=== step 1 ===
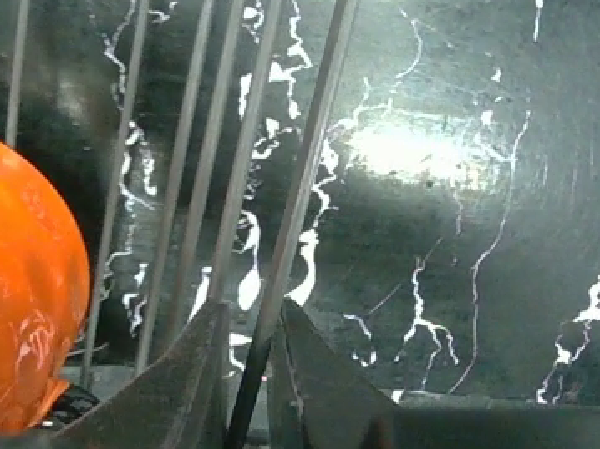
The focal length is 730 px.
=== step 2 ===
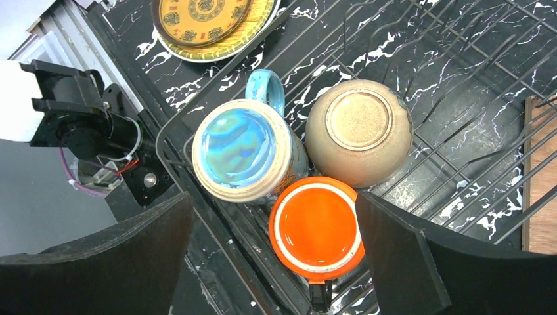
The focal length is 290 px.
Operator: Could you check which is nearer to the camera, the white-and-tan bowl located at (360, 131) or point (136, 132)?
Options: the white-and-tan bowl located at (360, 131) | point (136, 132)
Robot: the white-and-tan bowl located at (360, 131)
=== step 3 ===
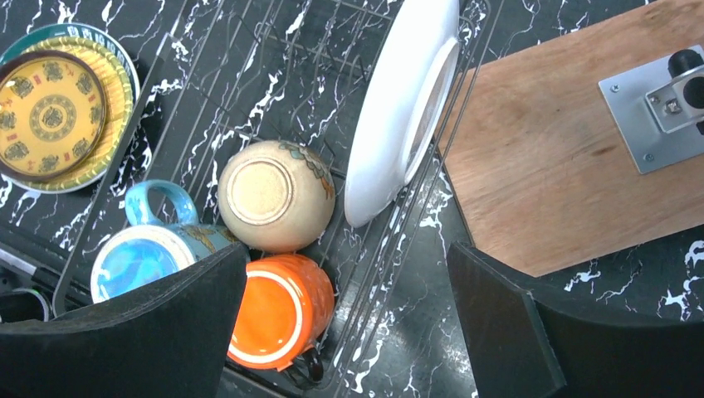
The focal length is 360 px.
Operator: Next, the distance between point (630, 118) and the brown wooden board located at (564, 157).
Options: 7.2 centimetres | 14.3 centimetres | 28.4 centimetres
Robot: 7.2 centimetres
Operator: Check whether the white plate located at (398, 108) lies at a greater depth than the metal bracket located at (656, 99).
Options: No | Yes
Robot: No
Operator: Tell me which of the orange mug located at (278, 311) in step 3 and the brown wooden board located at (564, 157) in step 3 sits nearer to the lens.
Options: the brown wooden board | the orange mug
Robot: the orange mug
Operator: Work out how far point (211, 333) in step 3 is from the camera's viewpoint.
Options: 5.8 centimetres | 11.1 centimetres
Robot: 11.1 centimetres
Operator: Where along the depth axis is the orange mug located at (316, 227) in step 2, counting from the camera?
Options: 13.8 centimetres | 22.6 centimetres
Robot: 22.6 centimetres
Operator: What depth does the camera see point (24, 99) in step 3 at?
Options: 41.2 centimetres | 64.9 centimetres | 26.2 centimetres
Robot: 41.2 centimetres
